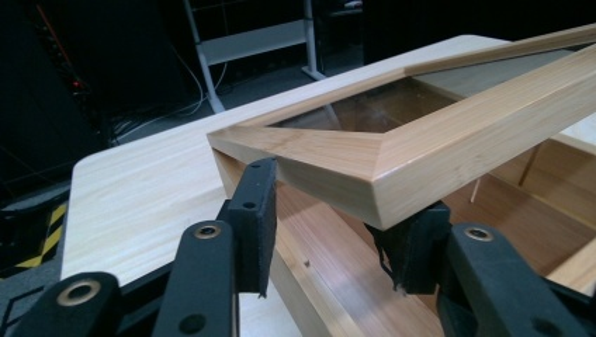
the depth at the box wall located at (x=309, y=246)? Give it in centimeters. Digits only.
26.1
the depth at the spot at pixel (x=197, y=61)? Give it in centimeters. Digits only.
208.0
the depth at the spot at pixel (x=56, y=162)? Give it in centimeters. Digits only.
142.9
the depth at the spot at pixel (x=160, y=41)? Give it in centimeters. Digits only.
172.4
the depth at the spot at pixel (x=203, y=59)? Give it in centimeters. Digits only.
191.0
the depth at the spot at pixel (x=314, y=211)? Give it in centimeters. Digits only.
29.2
